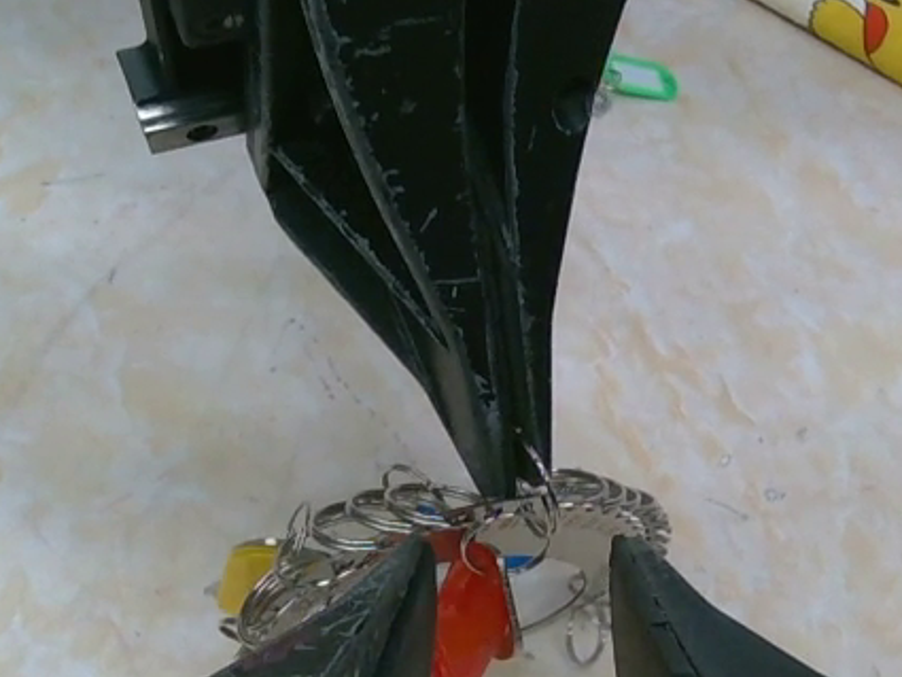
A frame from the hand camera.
Turn the image upside down: which of the green tag near [642, 79] or the red tag near [472, 603] would now appear lower?
the green tag
In a 1x2 grid whose cells are indexed by decreasing x, which cell contains the green tag near [642, 79], column 1 or column 0?
column 0
Turn the photo upside down with a half-turn. Is the red tag near [472, 603] then to the left or right of the green tag near [642, 79]?
right
To make the red tag near [472, 603] as far from the camera as the green tag near [642, 79], which way would the red tag near [472, 603] need to move, toward the camera or away from the camera?
away from the camera
